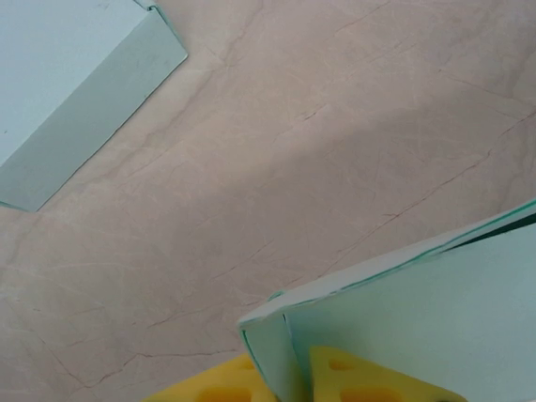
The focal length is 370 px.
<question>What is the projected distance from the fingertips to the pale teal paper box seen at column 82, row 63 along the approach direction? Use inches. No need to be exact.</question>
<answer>7 in.</answer>
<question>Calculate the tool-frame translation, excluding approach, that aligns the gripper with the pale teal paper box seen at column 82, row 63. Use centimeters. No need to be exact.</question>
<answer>Left: 12 cm and up: 6 cm.</answer>
